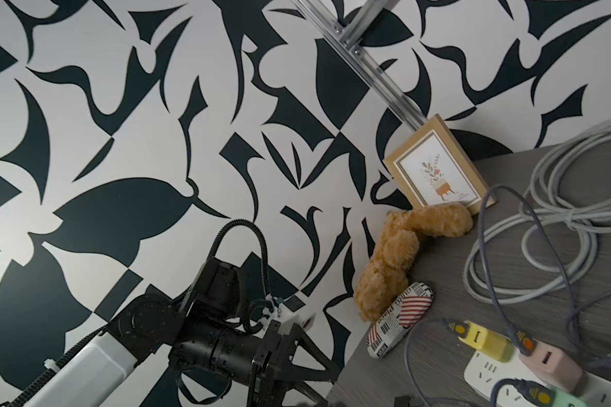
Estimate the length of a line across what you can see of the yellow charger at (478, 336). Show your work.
Physical size ≈ 7.7 cm
Edges: (450, 322), (511, 354)
Size in pixels = √((511 - 450)² + (354 - 322)²) = 69 px
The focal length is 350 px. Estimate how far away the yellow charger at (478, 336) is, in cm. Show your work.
Distance from the camera = focal length × physical size / size in pixels = 350 × 7.7 / 69 = 39.1 cm
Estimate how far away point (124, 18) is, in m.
0.653
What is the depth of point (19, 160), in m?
0.602
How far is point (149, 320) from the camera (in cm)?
41.4
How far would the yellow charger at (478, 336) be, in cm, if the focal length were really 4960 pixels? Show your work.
Distance from the camera = focal length × physical size / size in pixels = 4960 × 7.7 / 69 = 553.5 cm
